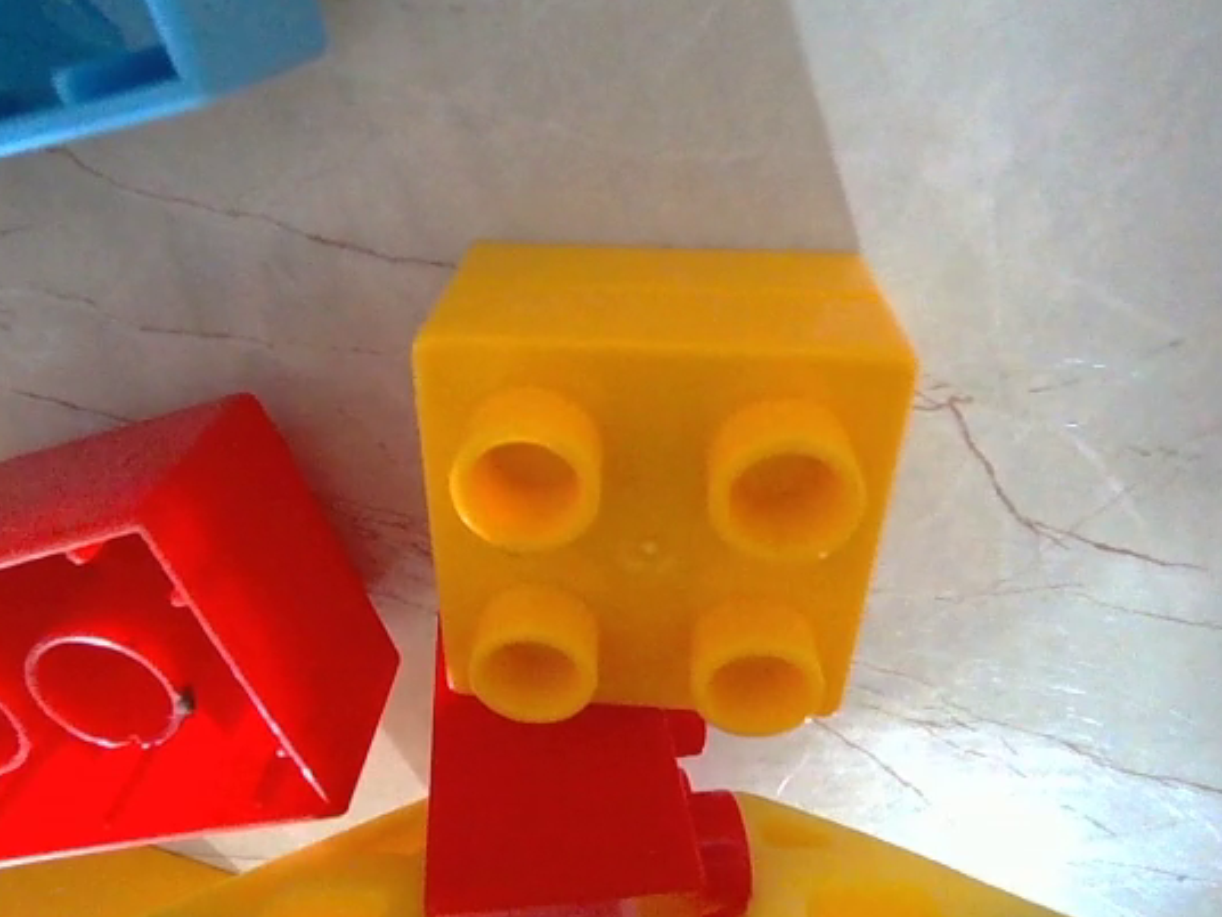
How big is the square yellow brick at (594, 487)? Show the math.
Real size ~ 3.1 cm
Edges: (427, 483), (888, 496)
Size in the image = sqrt((888 - 427)**2 + (496 - 483)**2) = 461 px
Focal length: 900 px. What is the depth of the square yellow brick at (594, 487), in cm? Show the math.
Depth = focal length * real size / size in the image = 900 * 3.1 / 461 = 6.1 cm
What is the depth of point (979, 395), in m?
0.075
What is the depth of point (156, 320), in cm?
7.7
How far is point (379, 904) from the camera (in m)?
0.069
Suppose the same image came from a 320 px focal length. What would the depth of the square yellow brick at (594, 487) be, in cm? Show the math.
Depth = focal length * real size / size in the image = 320 * 3.1 / 461 = 2.2 cm
